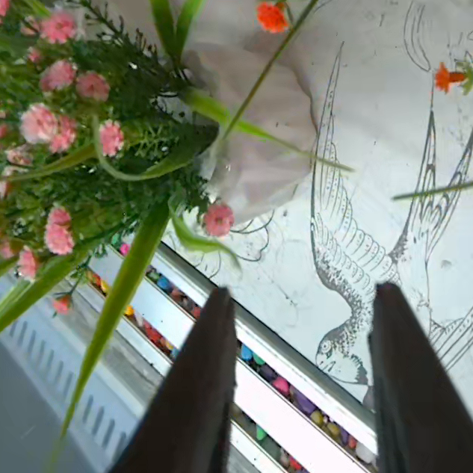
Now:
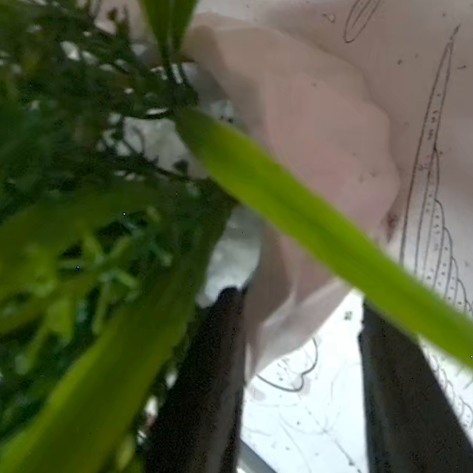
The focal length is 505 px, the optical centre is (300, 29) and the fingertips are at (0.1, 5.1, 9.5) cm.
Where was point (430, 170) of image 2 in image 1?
[328, 126]
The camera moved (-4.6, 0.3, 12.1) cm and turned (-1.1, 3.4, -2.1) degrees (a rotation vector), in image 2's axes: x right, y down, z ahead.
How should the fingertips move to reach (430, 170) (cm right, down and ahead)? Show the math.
Match in image 1: (328, 126)
Lens distortion: small
Corrected for the turn = (328, 126) rotated by (1.1, -3.4, 2.1) degrees = (295, 116)
Parallax in x = 295 - 430 = -135 px
Pixels from centre = 295 - 300 = -5 px
Depth = (focal length * move right - pixels from centre * move ahead) / parallax = (505 * (-4.6) - (-5) * 12.1) / (-135) = (-2323 - (-60.5)) / (-135) = -2262.5 / (-135) = 16.8 cm
Right of the camera ~ 4.3 cm
Down from the camera ~ 4.3 cm
Offset = (right, down, depth) - fingertips = (4.3, 4.3, 16.8) - (0.1, 5.1, 9.5) = (4.2, -0.8, 7.3) cm
Would the fingertips close on that exact spot? no
